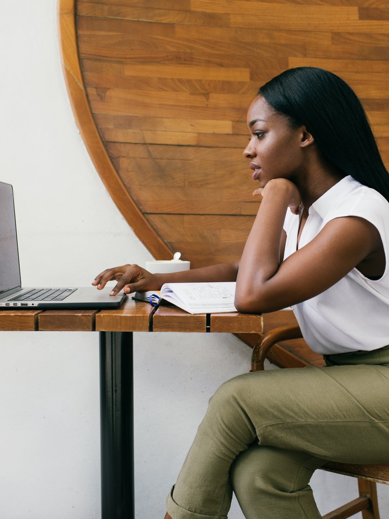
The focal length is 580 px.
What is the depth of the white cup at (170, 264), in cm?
155.9
